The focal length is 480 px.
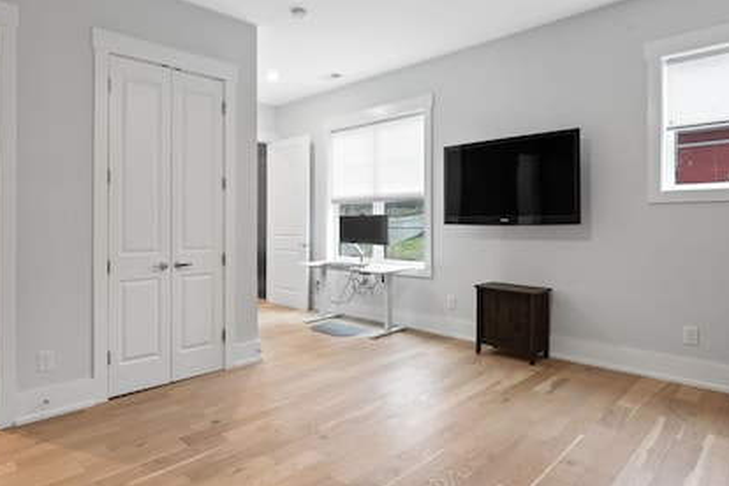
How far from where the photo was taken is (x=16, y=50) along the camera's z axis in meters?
2.83

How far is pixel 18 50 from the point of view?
2.84m

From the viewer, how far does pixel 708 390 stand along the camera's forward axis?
3.60 meters

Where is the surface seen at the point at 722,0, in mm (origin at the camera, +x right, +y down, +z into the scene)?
(2541, -1731, 3443)

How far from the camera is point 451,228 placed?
16.8ft

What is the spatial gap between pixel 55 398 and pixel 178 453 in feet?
3.69

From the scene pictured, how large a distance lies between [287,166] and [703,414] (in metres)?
5.37

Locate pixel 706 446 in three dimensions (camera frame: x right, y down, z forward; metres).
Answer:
(1.86, 1.10, 2.76)

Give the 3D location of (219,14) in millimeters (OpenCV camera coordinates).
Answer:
(-1221, -1911, 3870)

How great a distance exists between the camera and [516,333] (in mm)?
4282

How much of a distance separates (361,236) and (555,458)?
346cm

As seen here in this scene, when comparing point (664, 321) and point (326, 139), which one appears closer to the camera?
point (664, 321)

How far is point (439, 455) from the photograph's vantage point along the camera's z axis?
2.63 meters

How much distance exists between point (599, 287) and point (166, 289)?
11.5ft

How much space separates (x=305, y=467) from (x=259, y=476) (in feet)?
0.76

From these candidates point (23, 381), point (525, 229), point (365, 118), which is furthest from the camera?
point (365, 118)

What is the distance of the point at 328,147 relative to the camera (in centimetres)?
633

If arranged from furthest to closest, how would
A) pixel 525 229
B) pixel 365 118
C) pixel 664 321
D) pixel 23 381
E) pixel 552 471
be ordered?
pixel 365 118, pixel 525 229, pixel 664 321, pixel 23 381, pixel 552 471

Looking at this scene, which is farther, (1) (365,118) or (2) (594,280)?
(1) (365,118)

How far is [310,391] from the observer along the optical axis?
352 cm

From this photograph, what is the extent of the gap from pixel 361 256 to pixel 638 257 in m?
2.95

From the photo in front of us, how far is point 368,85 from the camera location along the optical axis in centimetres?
585

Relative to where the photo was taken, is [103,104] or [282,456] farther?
[103,104]
